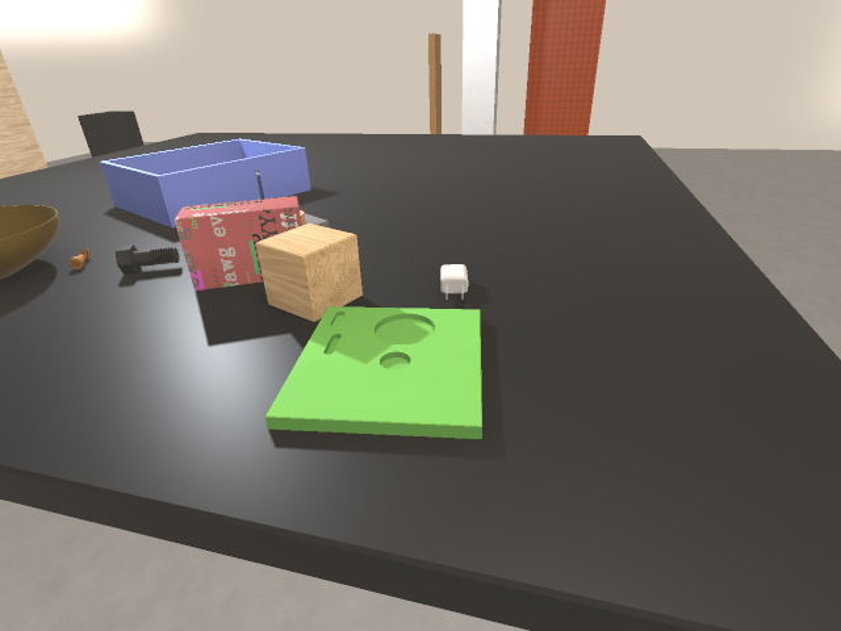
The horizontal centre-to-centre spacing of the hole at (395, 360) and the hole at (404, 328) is 4.1 cm.
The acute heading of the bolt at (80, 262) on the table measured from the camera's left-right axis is 74 deg.
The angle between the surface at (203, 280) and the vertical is 0 deg.
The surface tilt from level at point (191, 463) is 0 deg.
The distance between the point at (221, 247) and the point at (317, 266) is 11.6 cm.
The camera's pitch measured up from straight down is 61 deg.
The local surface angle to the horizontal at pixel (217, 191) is 90 deg.
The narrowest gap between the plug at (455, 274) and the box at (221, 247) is 12.5 cm.
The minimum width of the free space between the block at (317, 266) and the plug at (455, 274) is 6.7 cm.
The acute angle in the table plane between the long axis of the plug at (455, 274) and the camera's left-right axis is 88 deg.
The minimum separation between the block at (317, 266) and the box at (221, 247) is 1.6 cm.
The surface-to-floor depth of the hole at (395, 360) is 0.5 cm.
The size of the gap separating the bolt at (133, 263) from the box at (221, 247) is 3.2 cm.
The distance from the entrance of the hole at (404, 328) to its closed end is 0.5 cm.
